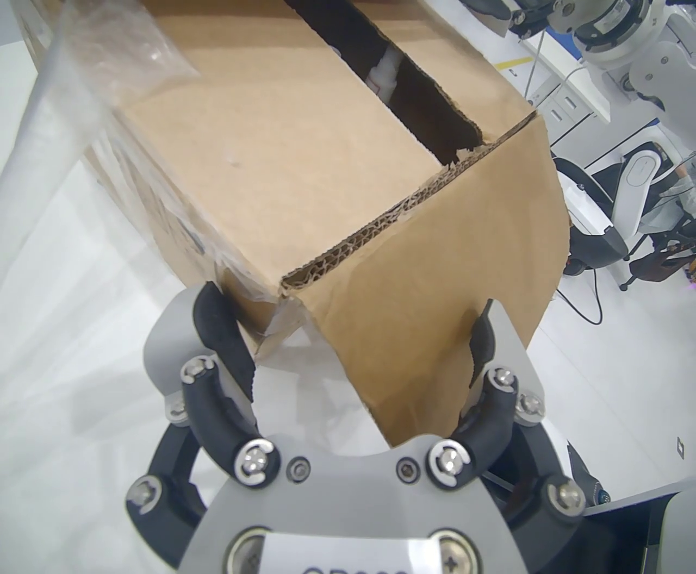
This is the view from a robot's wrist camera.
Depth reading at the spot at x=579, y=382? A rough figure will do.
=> Roughly 1.3 m
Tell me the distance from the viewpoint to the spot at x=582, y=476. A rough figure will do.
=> Roughly 0.6 m
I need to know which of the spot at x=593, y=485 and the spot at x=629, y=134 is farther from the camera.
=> The spot at x=629, y=134
